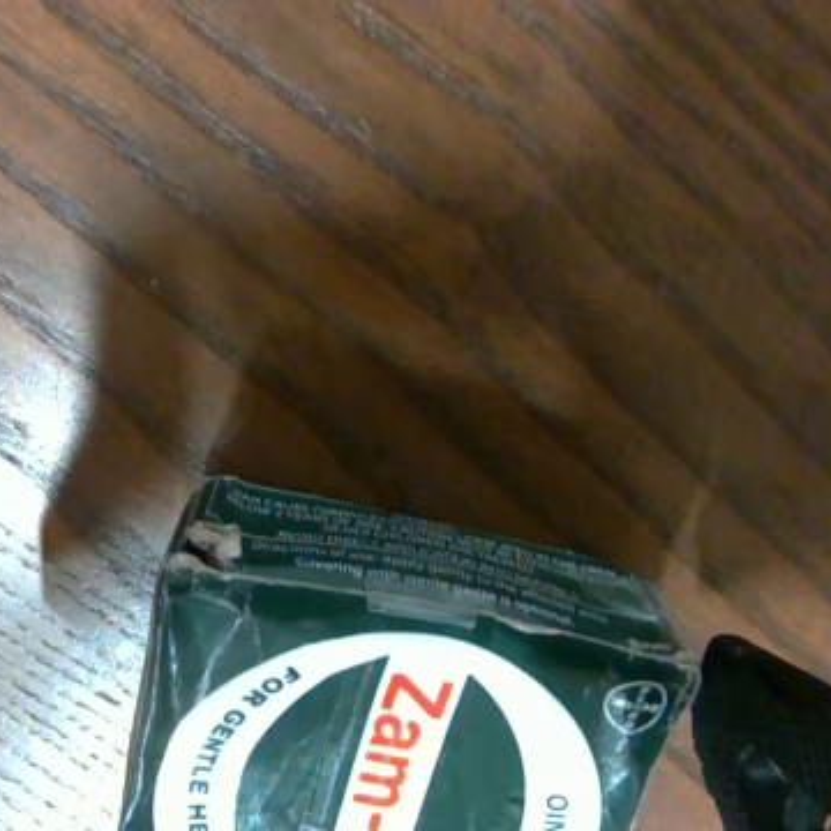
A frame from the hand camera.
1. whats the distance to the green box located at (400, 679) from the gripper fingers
0.6 in
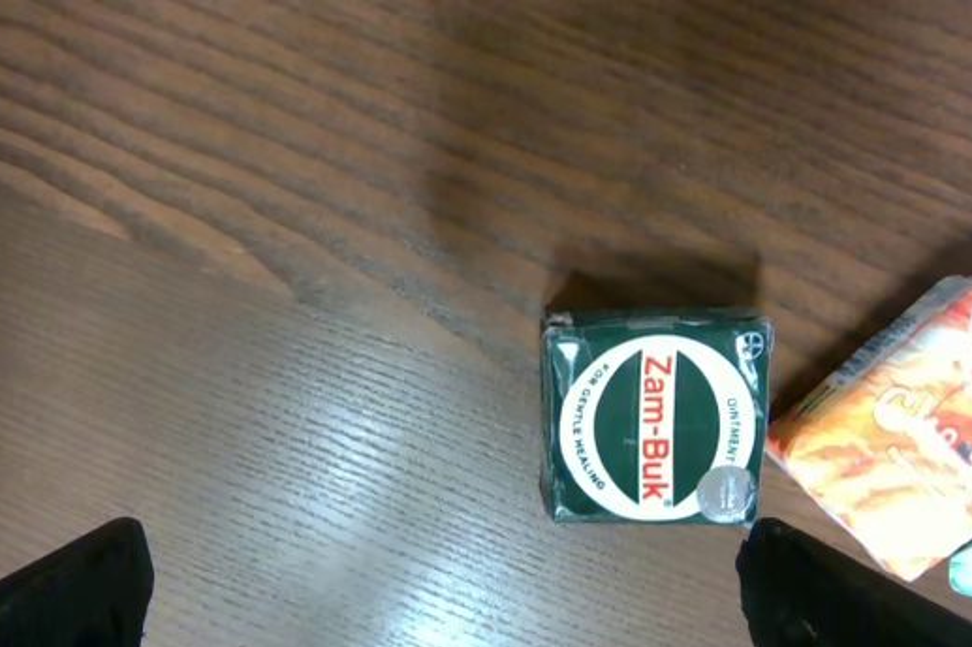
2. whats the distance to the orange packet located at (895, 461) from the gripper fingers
5.8 in
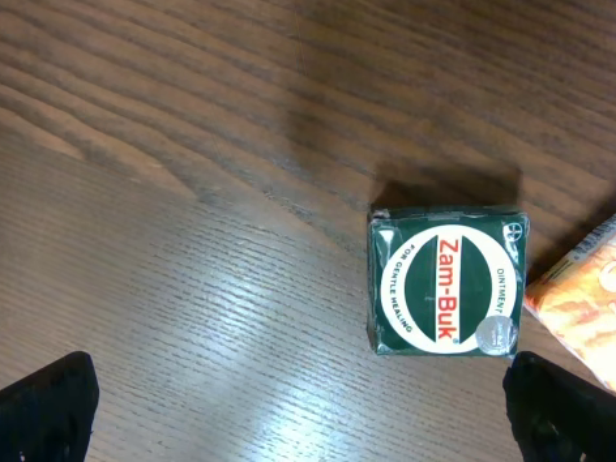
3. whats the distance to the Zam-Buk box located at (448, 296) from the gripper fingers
4.0 in
